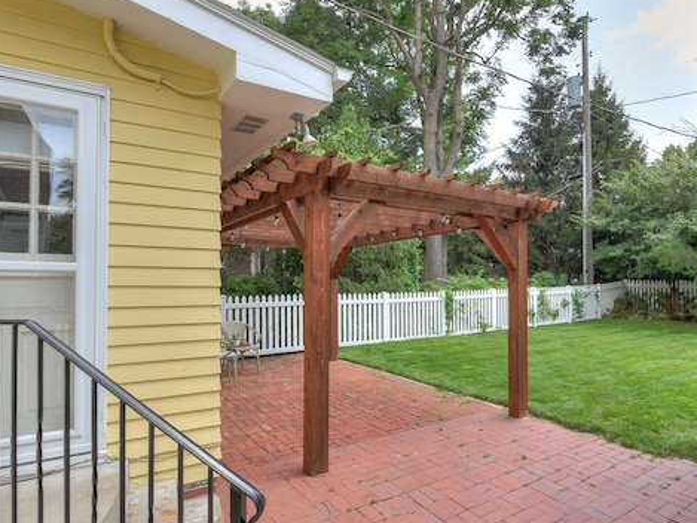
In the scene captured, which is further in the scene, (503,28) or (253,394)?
(503,28)

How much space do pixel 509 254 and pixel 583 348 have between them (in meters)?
4.94

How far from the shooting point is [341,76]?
3350 millimetres

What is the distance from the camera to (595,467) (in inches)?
136

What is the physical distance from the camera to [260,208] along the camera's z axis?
15.1 feet

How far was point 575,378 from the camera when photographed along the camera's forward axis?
6.31 meters

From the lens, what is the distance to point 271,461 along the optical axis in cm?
379

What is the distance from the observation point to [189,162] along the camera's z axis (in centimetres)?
313

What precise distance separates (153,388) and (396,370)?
15.4 ft

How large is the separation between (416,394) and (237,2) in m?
15.1

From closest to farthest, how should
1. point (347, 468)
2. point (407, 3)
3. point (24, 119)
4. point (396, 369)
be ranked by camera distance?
point (24, 119) → point (347, 468) → point (396, 369) → point (407, 3)

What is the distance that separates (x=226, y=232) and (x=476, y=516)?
5623mm

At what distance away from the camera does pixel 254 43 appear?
9.96 feet

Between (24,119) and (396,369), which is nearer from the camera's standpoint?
(24,119)

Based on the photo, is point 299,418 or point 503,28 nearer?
point 299,418

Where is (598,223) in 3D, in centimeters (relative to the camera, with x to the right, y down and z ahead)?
(810, -122, 1397)

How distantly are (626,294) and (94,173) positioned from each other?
630 inches

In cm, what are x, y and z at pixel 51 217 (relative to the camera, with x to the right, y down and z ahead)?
(-173, -25, 272)

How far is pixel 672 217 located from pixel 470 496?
13928mm

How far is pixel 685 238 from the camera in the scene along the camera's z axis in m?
12.1

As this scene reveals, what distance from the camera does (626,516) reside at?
2.75 meters

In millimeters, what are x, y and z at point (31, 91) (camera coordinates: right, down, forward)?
(-1771, -954, 2648)

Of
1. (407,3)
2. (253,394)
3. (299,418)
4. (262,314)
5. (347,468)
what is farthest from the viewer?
(407,3)
